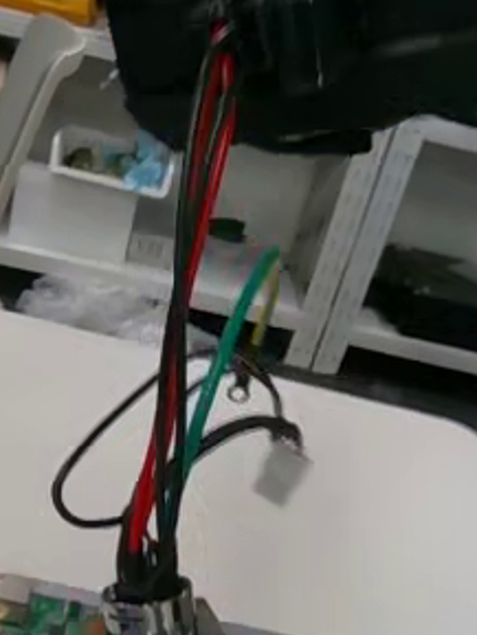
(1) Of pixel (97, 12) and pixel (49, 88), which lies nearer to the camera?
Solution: Pixel (49, 88) sits closer.
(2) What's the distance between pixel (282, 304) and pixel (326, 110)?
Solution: Somewhere around 2584 mm.
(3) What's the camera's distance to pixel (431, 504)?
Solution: Estimated at 826 mm.
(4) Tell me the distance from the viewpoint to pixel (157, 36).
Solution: I'd estimate 266 mm.
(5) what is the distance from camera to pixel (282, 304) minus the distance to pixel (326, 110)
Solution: Looks like 2581 mm.
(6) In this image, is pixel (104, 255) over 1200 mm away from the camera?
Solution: Yes.
